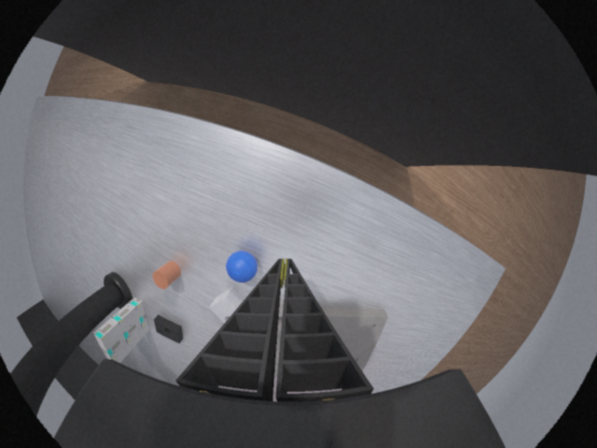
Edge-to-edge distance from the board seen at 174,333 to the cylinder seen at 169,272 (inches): 4.6
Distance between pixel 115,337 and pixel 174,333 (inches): 5.0
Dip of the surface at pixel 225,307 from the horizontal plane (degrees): 1
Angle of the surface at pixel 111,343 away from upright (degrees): 0
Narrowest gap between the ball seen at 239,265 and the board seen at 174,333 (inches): 8.0
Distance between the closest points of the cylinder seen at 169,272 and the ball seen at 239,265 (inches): 4.0
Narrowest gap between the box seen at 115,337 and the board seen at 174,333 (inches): 1.5
